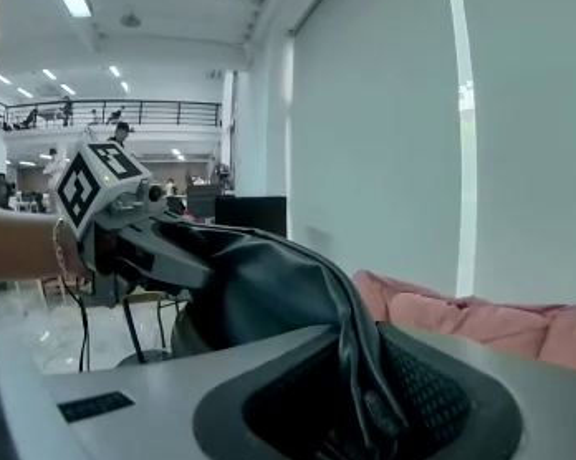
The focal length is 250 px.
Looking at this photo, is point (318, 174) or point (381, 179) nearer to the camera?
point (381, 179)

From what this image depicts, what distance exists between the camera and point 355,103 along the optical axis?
1.226 metres

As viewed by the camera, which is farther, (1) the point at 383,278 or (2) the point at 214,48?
(2) the point at 214,48

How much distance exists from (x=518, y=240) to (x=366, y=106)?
0.955 meters

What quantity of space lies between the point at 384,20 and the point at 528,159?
98.1cm

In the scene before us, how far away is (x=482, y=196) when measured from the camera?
614 millimetres

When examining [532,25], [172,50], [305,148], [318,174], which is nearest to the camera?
[532,25]

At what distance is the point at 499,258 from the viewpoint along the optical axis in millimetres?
580

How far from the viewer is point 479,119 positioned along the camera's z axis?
22.72 inches

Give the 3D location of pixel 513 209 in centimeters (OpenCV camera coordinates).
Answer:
(62.6, -4.4, 51.7)

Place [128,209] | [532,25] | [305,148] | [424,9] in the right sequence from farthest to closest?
[305,148], [424,9], [532,25], [128,209]

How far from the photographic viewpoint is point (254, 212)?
4.842 ft

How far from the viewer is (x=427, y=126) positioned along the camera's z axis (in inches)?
30.63

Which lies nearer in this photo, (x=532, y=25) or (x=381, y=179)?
(x=532, y=25)

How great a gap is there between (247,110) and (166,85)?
3.071 m

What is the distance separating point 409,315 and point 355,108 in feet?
3.655

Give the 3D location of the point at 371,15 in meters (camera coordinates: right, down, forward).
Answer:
(0.372, -1.132, 0.991)

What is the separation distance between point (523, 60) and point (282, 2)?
7.434 ft

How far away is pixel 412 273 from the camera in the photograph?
950mm

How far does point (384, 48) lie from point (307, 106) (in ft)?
3.271

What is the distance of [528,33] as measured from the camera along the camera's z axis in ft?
1.155

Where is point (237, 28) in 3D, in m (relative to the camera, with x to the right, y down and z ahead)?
(-0.774, -2.429, 2.627)

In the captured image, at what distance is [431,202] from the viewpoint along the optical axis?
81.4 cm
